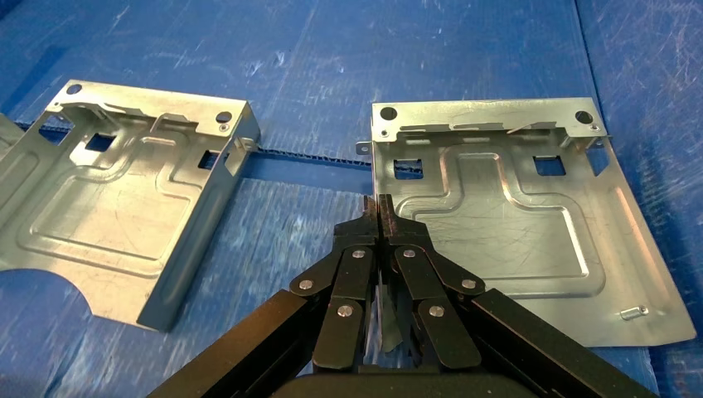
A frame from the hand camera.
What's the range from the camera to pixel <57, 191>?
Somewhere near 20.6 cm.
How far is pixel <519, 148> from where the picture was taken?
Looks like 20.0 cm.
Determine the additional camera distance of pixel <358, 65> over pixel <175, 138>.
4.0 cm more distance.
What depth does the camera see pixel <654, 74> at?
Depth: 19.9 cm.
